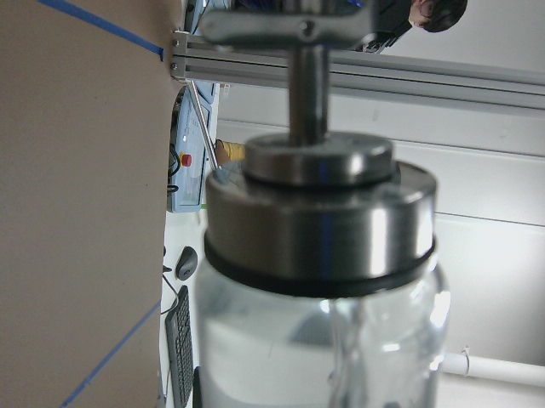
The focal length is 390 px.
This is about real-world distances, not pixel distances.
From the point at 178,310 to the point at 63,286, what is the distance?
71.5cm

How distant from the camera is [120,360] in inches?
21.85

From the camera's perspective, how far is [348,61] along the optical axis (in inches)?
21.59

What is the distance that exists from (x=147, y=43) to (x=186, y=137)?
41.1 centimetres

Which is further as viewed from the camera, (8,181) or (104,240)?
(104,240)

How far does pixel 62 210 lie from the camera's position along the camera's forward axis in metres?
0.378

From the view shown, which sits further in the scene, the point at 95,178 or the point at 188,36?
the point at 188,36

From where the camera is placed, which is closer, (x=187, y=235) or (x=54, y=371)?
(x=54, y=371)

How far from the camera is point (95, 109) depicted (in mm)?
412

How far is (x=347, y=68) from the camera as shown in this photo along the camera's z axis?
550 millimetres

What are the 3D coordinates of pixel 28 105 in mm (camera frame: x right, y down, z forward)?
(-197, -78, 315)

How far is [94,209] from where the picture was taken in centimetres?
43.5

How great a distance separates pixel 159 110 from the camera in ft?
1.879

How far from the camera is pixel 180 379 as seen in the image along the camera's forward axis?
118.5cm

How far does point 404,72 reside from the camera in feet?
1.784

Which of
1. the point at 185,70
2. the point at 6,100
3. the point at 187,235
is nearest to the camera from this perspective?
the point at 6,100

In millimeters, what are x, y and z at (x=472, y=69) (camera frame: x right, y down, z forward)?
(273, -184, 540)

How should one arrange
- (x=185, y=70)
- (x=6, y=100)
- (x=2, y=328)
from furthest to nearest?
(x=185, y=70) → (x=2, y=328) → (x=6, y=100)

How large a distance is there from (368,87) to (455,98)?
122mm

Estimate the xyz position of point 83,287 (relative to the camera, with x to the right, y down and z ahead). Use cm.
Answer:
(-20.9, 9.4, 43.2)

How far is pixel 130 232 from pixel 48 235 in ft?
0.563

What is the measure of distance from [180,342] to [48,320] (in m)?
0.817

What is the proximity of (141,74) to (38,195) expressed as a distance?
22.9 centimetres
